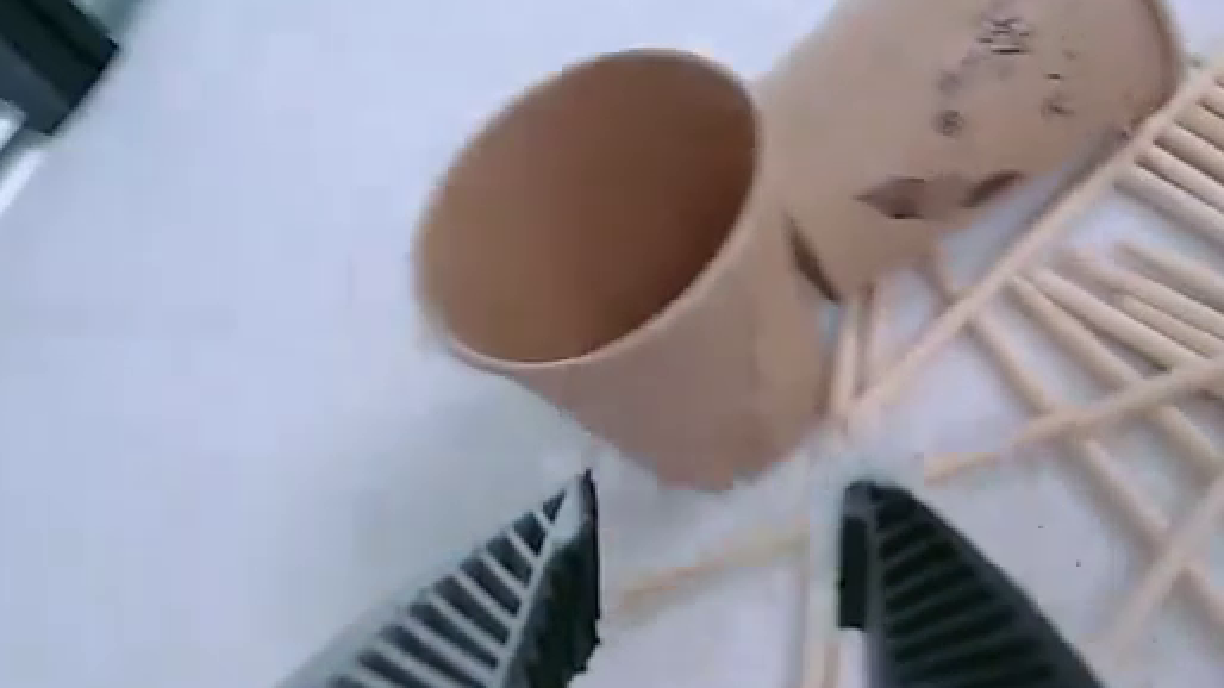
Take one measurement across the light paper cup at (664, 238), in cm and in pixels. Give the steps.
True size ~ 6.0 cm
Opposite edges: (564, 409), (748, 97)
Size in the image = sqrt((748 - 564)**2 + (409 - 97)**2) = 362 px
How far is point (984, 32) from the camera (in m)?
0.199
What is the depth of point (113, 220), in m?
0.332
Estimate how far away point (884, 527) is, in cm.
12.0
